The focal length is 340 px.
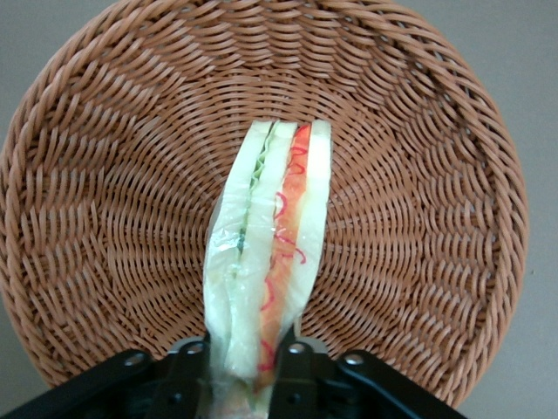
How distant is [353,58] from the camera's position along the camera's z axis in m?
0.189

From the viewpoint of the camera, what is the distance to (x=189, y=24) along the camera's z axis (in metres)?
0.180

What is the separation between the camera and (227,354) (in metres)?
0.128

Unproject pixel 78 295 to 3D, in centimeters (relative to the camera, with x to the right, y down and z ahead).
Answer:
(-13.0, 5.2, 21.6)

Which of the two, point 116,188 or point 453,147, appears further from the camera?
point 116,188

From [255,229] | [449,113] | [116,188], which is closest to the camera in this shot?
[255,229]

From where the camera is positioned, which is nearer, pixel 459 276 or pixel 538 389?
pixel 459 276

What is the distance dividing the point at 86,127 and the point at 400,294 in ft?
0.736

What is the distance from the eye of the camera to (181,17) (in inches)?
6.88

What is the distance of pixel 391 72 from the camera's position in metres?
0.185

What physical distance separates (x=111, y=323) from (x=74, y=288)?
34 mm

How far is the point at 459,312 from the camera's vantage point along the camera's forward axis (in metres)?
0.200

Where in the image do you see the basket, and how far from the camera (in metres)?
[105, 202], 0.225 metres

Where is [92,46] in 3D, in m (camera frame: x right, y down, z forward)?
(-0.095, -0.084, 0.169)

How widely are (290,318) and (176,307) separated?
0.126 m

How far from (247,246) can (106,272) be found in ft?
0.463

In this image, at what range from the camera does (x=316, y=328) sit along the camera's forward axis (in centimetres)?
23.5

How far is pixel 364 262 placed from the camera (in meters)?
0.225
